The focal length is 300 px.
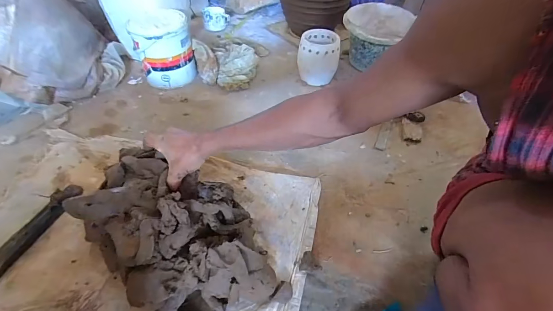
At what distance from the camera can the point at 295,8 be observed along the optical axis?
1.111 meters

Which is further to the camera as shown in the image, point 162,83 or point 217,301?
point 162,83

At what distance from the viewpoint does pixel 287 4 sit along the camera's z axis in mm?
1103

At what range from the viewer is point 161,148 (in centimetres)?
53.3

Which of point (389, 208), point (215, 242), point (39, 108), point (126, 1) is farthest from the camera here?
point (126, 1)

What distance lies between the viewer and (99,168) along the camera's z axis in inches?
28.67

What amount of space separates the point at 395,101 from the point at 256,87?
2.389 feet

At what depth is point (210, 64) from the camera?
0.967m

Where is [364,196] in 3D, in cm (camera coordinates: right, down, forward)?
(20.6, 9.6, 68.8)

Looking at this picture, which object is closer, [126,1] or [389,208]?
[389,208]

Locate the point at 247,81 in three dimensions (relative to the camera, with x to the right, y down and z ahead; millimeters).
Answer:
(-93, -244, 976)

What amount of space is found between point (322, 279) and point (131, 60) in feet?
3.414

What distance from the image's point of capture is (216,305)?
515 millimetres

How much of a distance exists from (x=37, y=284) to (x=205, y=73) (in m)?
0.697

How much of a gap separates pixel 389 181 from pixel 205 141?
1.492 ft

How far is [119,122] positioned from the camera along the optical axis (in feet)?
2.830

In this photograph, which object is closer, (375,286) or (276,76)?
(375,286)

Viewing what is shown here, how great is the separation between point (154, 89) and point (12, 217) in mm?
509

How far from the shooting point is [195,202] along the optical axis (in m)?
0.509

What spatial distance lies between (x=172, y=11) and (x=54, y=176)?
57.7 centimetres

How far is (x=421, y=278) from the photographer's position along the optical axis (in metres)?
0.546

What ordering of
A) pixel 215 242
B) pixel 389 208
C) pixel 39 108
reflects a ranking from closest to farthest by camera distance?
pixel 215 242
pixel 389 208
pixel 39 108

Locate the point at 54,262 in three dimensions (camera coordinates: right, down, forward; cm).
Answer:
(-42.0, 20.2, 57.4)
